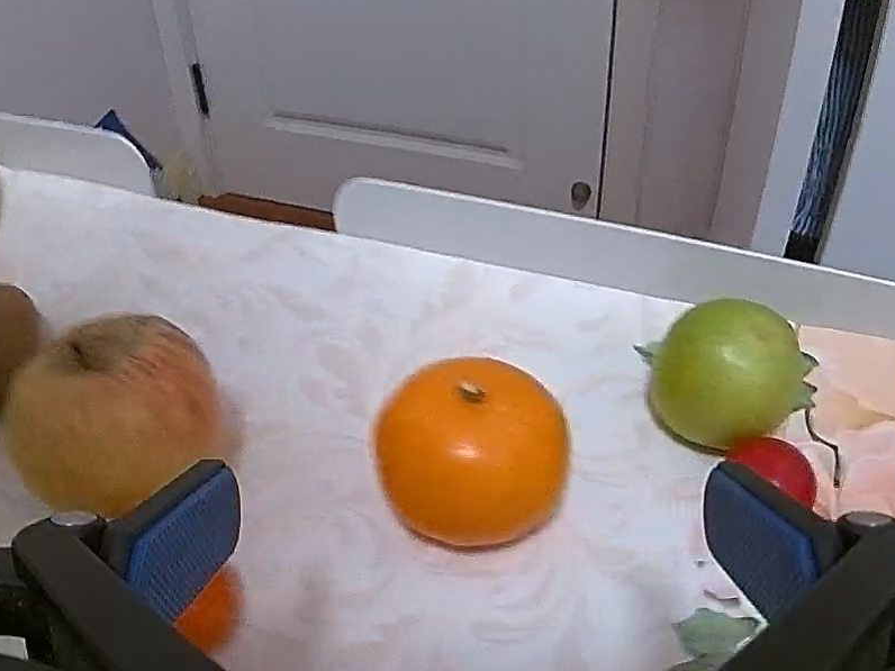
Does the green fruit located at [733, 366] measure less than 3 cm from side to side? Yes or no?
no

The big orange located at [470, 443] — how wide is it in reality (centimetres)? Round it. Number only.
6

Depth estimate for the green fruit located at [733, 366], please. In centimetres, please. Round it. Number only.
26

